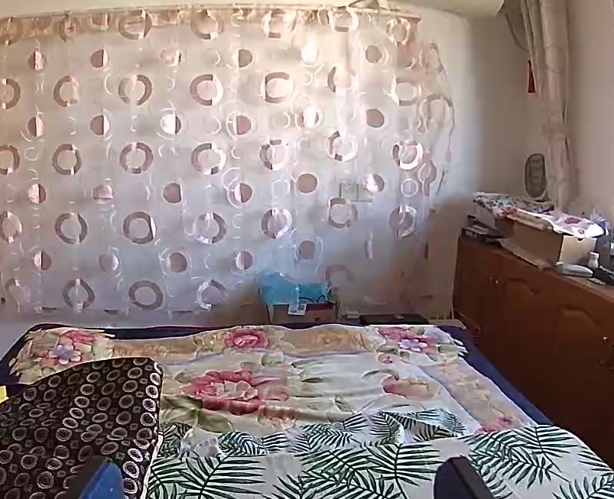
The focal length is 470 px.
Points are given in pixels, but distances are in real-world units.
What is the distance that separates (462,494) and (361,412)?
1.038 metres

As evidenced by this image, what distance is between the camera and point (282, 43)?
2.038 metres

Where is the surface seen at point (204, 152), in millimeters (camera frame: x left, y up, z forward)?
(446, 443, 2052)

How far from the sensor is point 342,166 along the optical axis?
7.204 feet

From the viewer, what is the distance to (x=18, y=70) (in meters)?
1.773

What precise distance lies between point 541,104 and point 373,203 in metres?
1.031

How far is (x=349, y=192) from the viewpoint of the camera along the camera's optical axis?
7.294 ft

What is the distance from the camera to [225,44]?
198.6cm

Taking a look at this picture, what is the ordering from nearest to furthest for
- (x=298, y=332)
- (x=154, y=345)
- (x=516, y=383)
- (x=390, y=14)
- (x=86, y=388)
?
(x=86, y=388) < (x=154, y=345) < (x=298, y=332) < (x=516, y=383) < (x=390, y=14)

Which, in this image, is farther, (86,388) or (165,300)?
(165,300)

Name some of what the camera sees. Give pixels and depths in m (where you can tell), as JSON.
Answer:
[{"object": "dark ring-patterned folded fabric", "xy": [45, 458]}, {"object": "wooden cabinet", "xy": [596, 351], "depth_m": 1.460}, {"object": "floral blanket", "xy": [290, 374], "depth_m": 1.267}]

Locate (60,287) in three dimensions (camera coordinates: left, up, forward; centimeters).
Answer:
(114.2, -13.9, 198.5)

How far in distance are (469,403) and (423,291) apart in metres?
1.303

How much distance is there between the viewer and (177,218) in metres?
2.072

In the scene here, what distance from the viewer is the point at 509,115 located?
233.6 cm

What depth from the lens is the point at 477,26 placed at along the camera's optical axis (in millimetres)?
2210

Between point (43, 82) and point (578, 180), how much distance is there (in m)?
2.504

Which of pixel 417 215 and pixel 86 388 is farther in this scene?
pixel 417 215
